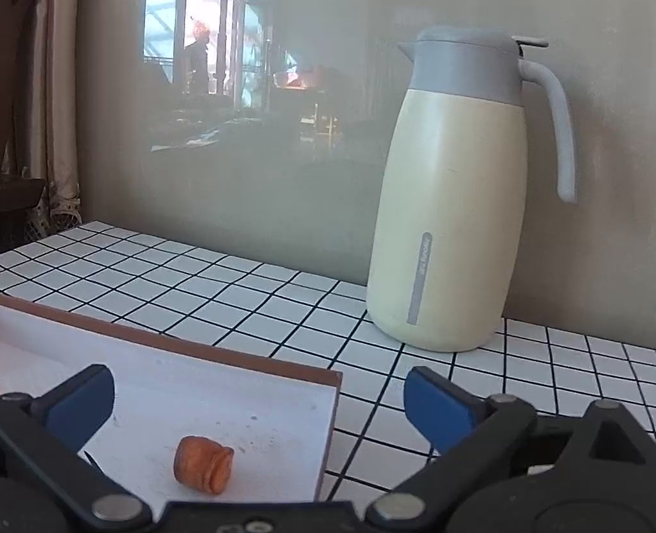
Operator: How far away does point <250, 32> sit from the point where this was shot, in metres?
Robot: The depth is 0.532 m.
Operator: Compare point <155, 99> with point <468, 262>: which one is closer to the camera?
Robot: That would be point <468, 262>.
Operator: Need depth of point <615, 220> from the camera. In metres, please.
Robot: 0.455 m.
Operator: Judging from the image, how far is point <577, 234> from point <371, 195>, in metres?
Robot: It comes to 0.240 m.
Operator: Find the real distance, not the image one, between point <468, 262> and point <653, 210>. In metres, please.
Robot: Looks like 0.256 m.
